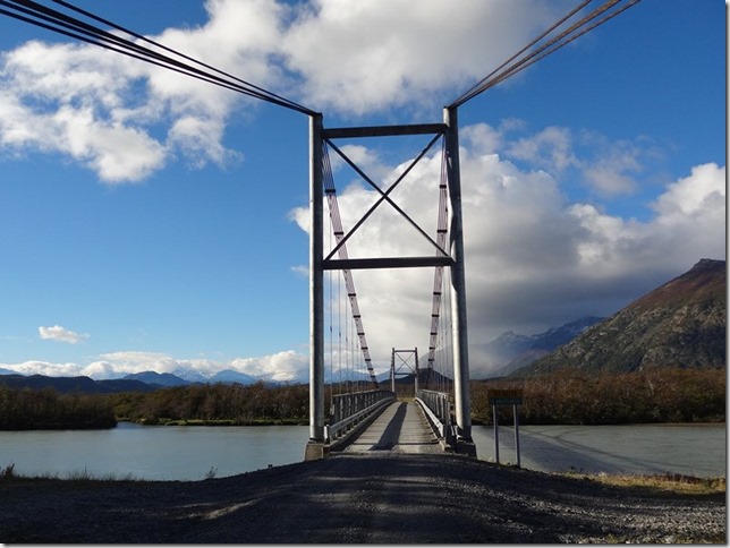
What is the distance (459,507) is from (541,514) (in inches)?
43.9

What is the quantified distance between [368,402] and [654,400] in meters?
37.6

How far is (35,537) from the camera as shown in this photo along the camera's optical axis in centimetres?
696

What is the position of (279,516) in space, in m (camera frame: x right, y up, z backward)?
(-0.92, -2.62, -6.95)

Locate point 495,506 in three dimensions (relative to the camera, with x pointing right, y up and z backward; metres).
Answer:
(1.53, -2.72, -7.53)

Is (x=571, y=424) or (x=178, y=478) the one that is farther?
(x=571, y=424)

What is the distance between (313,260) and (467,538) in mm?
9020

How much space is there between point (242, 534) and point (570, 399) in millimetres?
53059

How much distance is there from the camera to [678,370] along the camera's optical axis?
62.6 metres

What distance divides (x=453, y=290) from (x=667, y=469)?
529 inches

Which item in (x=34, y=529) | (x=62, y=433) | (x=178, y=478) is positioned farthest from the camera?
(x=62, y=433)

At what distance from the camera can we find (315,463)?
470 inches

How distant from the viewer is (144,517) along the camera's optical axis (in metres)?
8.06

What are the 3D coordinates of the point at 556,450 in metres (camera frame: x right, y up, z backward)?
(9.21, -8.50, -31.12)

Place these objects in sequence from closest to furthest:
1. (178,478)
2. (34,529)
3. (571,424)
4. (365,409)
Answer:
(34,529), (178,478), (365,409), (571,424)

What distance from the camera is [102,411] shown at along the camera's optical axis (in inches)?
2044

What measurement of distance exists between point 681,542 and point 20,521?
733 cm

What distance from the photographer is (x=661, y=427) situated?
48281mm

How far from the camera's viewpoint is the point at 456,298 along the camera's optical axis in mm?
14273

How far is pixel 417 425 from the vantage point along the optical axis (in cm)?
2325

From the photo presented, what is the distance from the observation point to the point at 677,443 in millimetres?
33656

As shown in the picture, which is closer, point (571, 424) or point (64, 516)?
point (64, 516)
